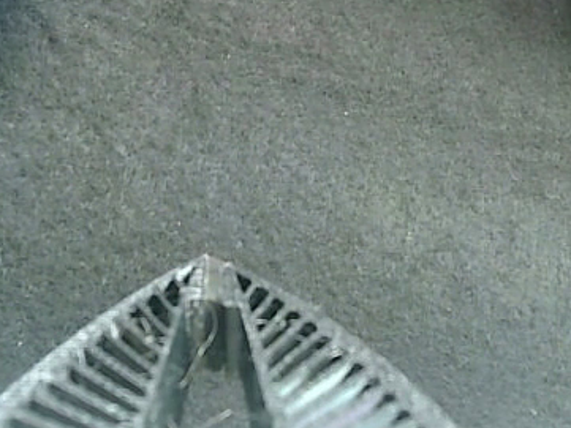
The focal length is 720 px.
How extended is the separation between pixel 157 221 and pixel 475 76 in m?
0.102

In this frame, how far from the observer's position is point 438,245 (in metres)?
0.191

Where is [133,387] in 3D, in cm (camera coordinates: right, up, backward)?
(-2.1, -2.3, -9.9)

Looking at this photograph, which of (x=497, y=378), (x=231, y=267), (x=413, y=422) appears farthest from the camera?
(x=497, y=378)

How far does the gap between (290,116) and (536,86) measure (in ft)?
0.246

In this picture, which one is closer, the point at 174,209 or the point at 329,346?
the point at 329,346

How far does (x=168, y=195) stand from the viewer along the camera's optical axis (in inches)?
7.27

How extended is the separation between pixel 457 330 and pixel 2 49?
0.142 metres

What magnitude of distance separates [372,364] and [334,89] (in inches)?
4.53

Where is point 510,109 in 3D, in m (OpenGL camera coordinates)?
(0.065, 0.030, -0.210)

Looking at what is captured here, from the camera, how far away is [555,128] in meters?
0.209

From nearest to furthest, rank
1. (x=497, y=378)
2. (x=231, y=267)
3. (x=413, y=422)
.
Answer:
1. (x=413, y=422)
2. (x=231, y=267)
3. (x=497, y=378)

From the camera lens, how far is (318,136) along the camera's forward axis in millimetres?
197

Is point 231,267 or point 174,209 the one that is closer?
point 231,267

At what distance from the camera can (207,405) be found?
0.161 metres

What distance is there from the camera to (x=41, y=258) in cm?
17.4

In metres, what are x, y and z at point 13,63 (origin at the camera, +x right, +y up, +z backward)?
(-0.074, 0.041, -0.191)

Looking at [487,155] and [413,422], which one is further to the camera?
[487,155]

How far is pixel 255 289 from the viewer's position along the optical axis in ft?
0.398

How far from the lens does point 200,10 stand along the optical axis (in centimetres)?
20.7

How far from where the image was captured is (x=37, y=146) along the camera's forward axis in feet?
0.604

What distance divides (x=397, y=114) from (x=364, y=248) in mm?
42

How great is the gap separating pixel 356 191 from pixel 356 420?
0.343 feet
